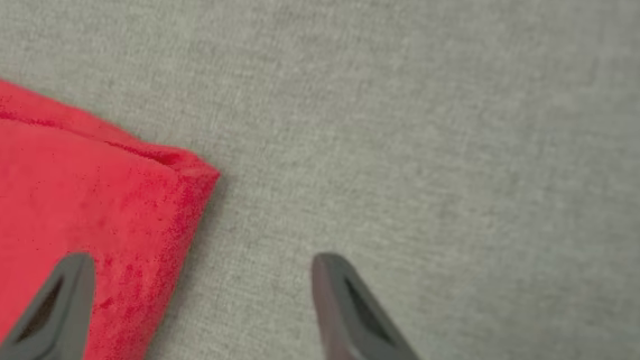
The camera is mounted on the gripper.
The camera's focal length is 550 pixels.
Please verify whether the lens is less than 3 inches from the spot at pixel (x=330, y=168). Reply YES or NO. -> NO
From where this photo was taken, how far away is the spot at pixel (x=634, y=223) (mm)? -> 184 millimetres
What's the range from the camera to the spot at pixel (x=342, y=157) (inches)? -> 7.9 inches
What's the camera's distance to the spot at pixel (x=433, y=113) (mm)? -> 202 millimetres
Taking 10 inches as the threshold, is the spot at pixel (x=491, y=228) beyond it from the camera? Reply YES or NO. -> NO
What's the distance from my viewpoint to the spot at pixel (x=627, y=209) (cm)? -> 18.6 centimetres
